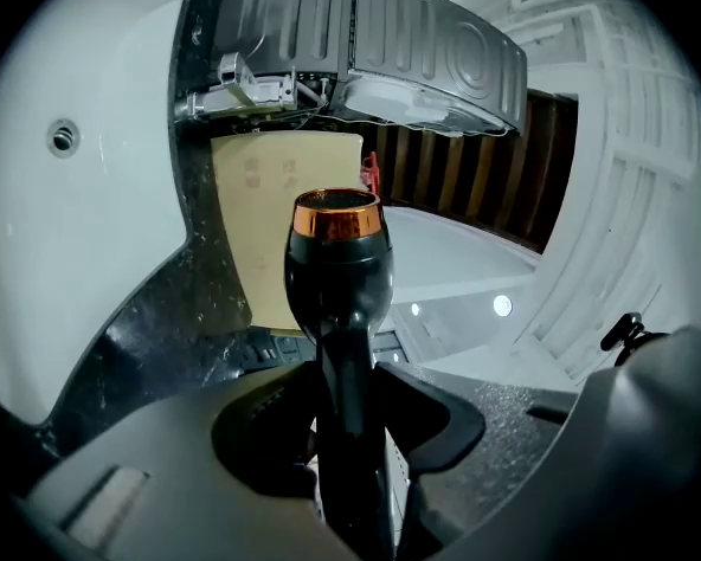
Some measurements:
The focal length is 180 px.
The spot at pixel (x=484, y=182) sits 129.7 cm from the camera.
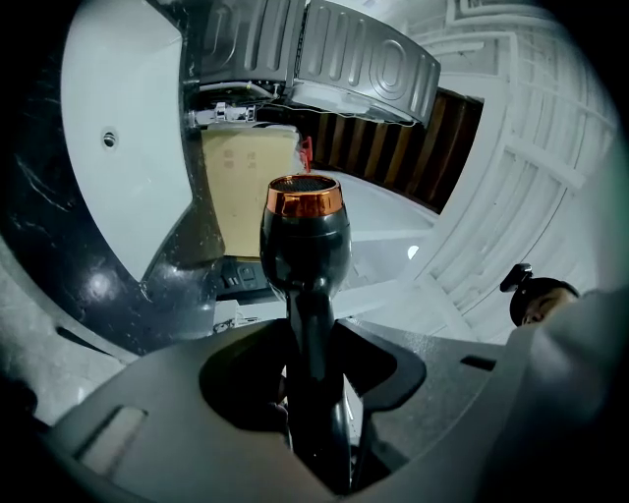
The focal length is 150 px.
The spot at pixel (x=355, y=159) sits 183.0 cm from the camera.
